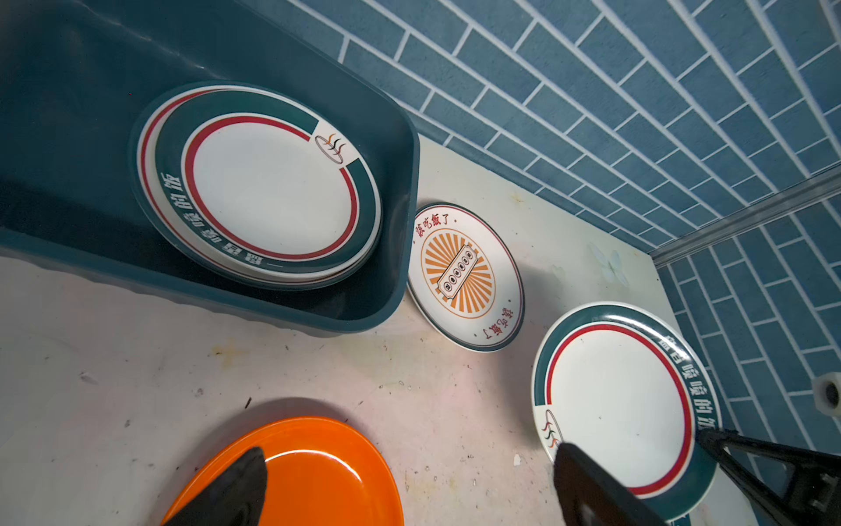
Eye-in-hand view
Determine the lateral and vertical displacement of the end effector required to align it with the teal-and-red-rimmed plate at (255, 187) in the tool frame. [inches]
left 5.0 and up 1.8
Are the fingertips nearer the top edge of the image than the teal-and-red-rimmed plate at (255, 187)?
no
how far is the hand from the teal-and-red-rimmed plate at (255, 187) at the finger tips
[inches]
9.5
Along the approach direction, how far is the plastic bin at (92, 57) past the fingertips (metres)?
0.240
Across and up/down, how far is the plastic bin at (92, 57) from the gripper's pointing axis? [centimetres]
left 25.7 and up 13.8
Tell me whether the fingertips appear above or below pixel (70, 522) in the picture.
above
